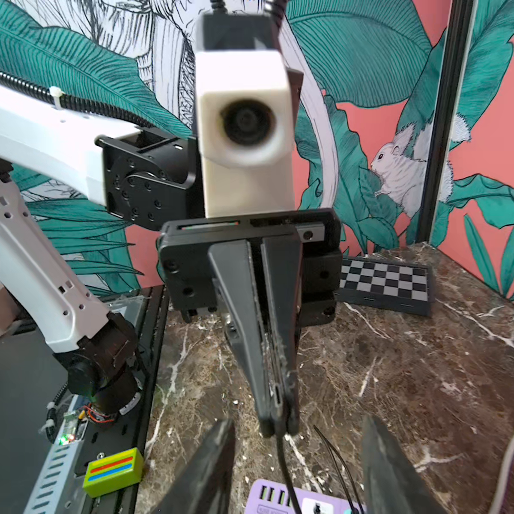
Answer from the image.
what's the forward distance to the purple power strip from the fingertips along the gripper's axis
The forward offset of the purple power strip from the gripper's fingertips along the gripper's axis is 12.0 cm.
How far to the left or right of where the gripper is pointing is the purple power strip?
I need to move sideways to line up with the purple power strip, and the move is 2.5 cm left.
